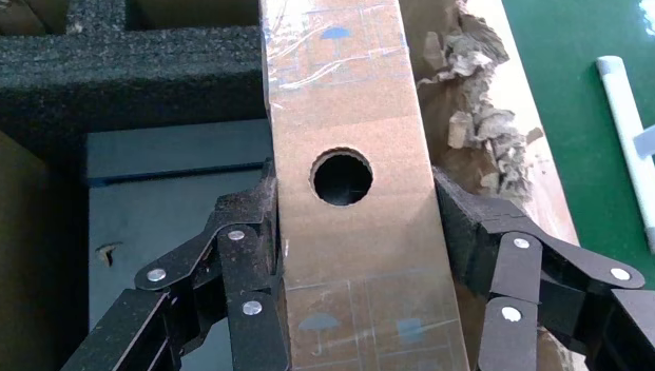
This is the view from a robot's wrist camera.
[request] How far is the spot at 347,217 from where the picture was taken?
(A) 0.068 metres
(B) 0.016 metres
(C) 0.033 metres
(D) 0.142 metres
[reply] D
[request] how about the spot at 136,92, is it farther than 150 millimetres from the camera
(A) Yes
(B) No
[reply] A
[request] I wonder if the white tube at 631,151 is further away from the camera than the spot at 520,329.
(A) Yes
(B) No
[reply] A
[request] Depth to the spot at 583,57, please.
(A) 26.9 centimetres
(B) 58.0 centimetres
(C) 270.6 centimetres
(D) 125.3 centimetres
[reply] D
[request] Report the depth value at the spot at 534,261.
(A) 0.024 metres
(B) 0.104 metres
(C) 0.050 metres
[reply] B
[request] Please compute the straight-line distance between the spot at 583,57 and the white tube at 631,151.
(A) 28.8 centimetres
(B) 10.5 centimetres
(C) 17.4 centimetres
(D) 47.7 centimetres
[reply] A
